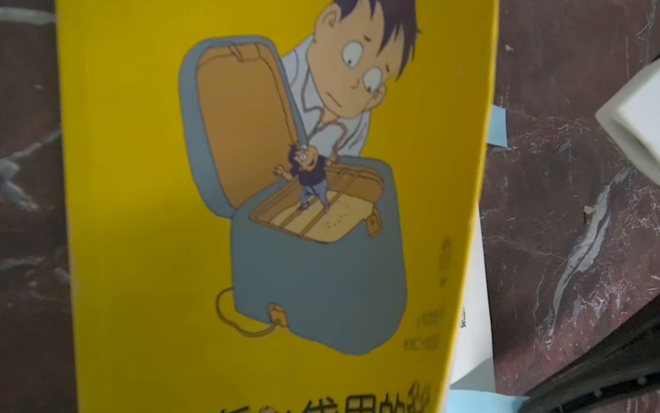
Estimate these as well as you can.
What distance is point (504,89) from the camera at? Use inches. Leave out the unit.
8
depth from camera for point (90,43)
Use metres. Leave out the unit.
0.14
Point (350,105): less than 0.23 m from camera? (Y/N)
Y
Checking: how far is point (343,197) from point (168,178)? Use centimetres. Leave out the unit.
6
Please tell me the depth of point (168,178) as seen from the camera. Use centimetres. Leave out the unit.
14
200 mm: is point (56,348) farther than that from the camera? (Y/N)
N
